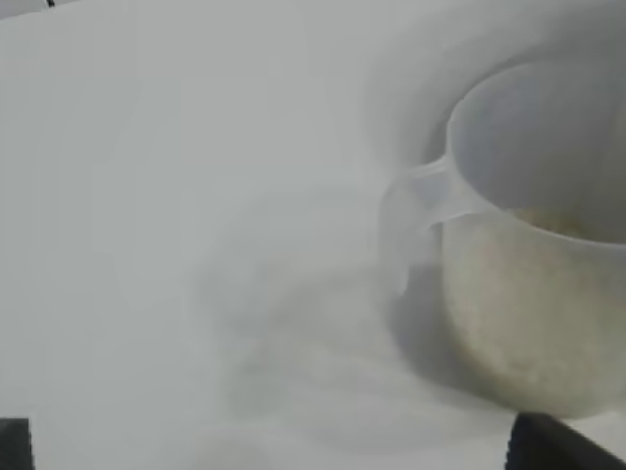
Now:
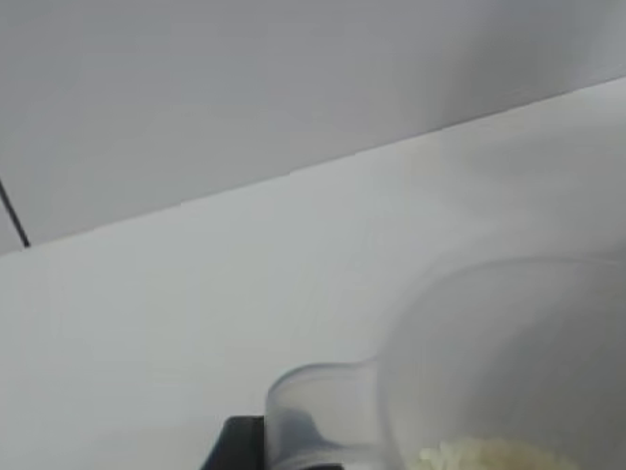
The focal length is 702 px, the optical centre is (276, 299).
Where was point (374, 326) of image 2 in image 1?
[366, 65]
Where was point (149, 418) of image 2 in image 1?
[168, 134]
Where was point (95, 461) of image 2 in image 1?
[124, 163]
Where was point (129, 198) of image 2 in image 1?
out of view
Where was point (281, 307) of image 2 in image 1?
[283, 51]
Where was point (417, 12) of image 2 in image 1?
out of view
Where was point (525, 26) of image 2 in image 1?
out of view
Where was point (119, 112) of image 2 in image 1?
out of view
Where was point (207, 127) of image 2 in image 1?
out of view
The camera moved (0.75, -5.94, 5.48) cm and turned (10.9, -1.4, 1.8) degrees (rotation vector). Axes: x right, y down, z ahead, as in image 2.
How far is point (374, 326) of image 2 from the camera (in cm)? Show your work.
Match in image 1: (366, 65)
Lens distortion: small
Without the rotation = (366, 65) rotated by (-10.9, 1.4, -1.8) degrees = (374, 203)
Parallax in y = 203 - 326 = -123 px
Pixels from centre = 203 - 299 = -96 px
Depth = (focal length * move down - pixels from centre * move ahead) / parallax = (702 * (-5.94) - (-96) * 5.48) / (-123) = (-4169.88 - (-526.08)) / (-123) = -3643.8 / (-123) = 29.6 cm
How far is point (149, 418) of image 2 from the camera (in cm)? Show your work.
Match in image 1: (168, 134)
Lens distortion: small
Without the rotation = (168, 134) rotated by (-10.9, 1.4, -1.8) degrees = (185, 274)
Parallax in y = 274 - 418 = -144 px
Pixels from centre = 274 - 299 = -25 px
Depth = (focal length * move down - pixels from centre * move ahead) / parallax = (702 * (-5.94) - (-25) * 5.48) / (-144) = (-4169.88 - (-137)) / (-144) = -4032.88 / (-144) = 28.0 cm
